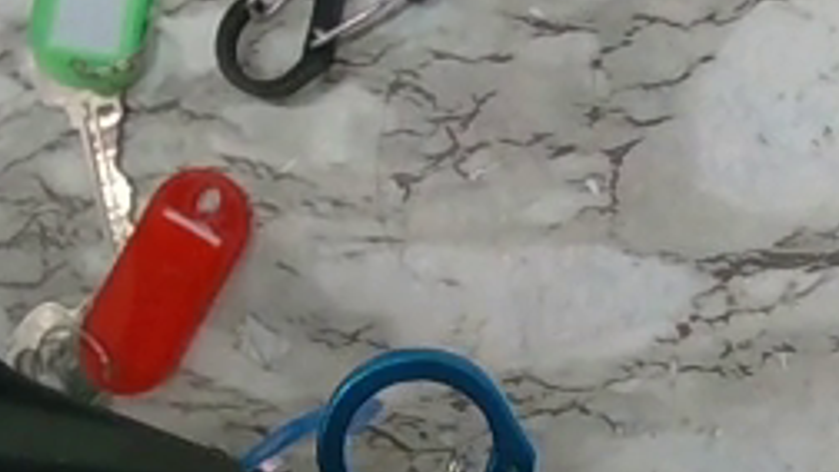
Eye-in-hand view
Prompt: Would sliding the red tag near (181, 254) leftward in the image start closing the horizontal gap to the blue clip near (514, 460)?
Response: no

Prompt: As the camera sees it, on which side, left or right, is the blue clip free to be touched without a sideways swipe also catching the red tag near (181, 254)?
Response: right

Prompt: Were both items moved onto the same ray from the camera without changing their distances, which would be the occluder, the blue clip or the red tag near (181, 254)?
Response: the blue clip

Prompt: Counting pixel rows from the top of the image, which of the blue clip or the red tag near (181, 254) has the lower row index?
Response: the red tag

